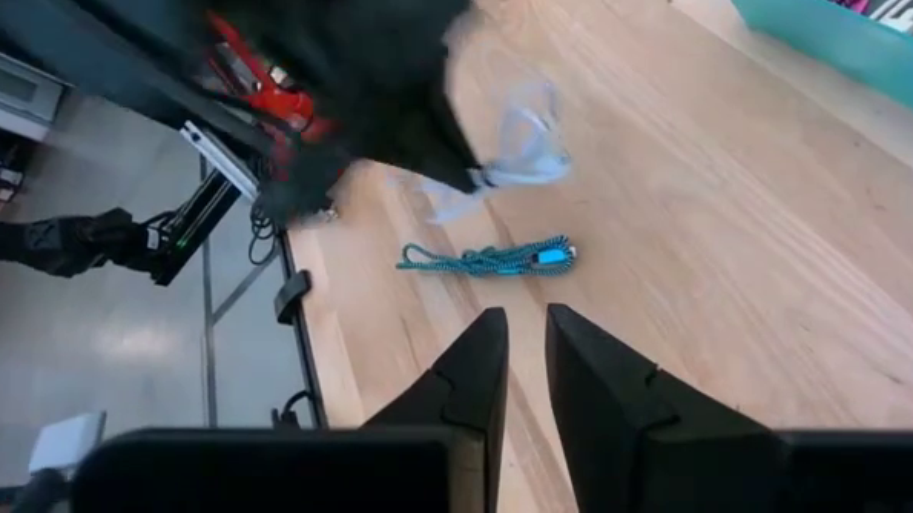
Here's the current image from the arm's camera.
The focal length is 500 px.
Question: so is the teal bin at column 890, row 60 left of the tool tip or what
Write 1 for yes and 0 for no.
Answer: 0

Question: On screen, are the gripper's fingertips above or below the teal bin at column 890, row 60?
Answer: In the shot, the gripper's fingertips are below the teal bin at column 890, row 60.

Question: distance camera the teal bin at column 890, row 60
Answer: Relative to the camera, the teal bin at column 890, row 60 sits at a depth of 22 cm.

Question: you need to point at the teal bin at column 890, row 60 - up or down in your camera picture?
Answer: Judging by the wrist camera, the tool tip reaches alignment with the teal bin at column 890, row 60 by moving up.

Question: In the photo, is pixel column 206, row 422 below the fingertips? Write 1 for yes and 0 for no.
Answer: 1.

